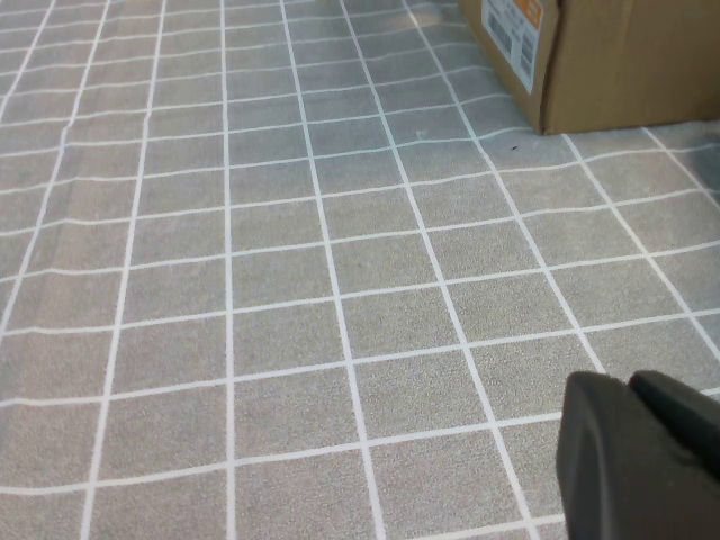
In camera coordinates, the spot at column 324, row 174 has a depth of 38.2 cm.
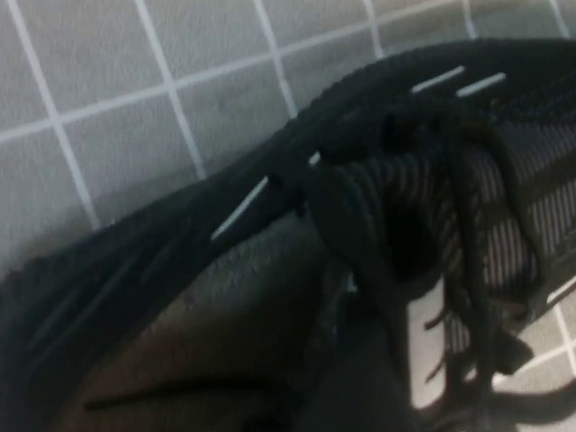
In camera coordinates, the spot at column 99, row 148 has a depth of 20.2 cm.
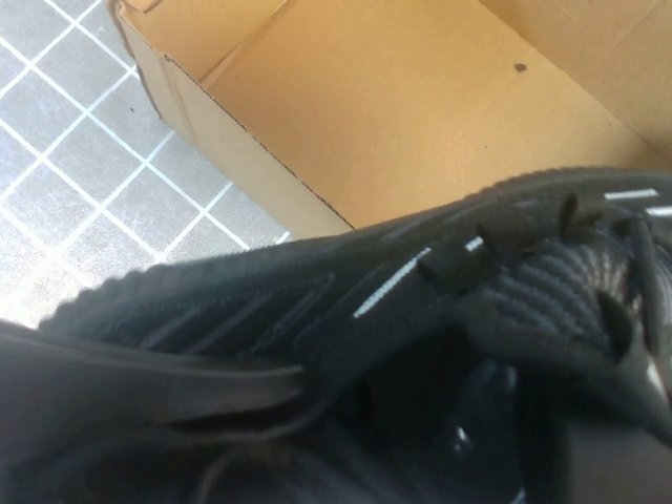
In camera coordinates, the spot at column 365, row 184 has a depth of 39.2 cm.
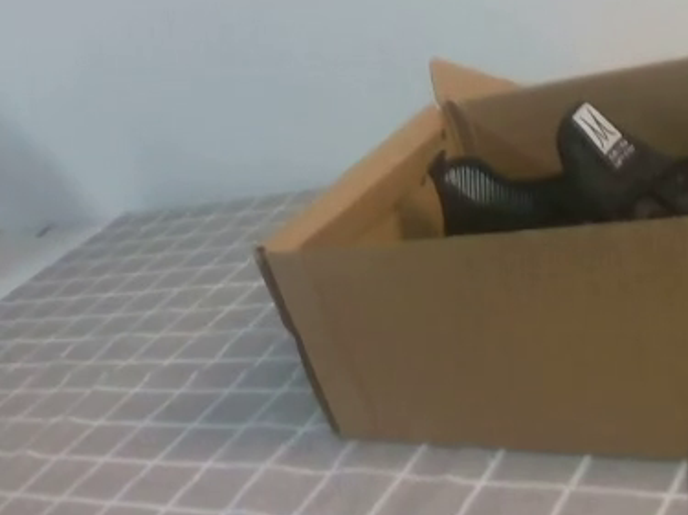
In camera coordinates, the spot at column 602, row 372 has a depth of 50.8 cm.
